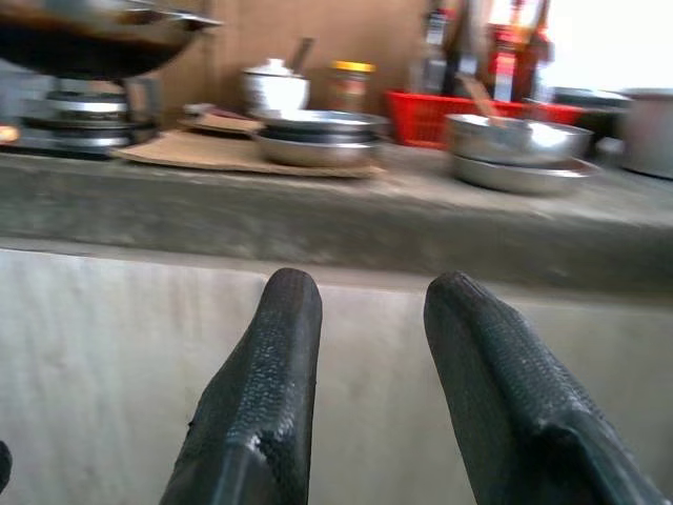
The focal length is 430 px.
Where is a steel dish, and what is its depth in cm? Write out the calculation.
Location: (281, 152)
Opposite edges: (261, 149), (374, 156)
Apparent size = sqrt((374 - 261)^2 + (156 - 149)^2) = 113 px
True size ≈ 12.9 cm
Depth = focal length * true size / apparent size = 430 * 12.9 / 113 = 49.1 cm
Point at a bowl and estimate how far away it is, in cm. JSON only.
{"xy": [519, 142], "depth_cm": 46.1}
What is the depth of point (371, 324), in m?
0.48
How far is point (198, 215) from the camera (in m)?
0.44
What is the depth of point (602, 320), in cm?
47.8
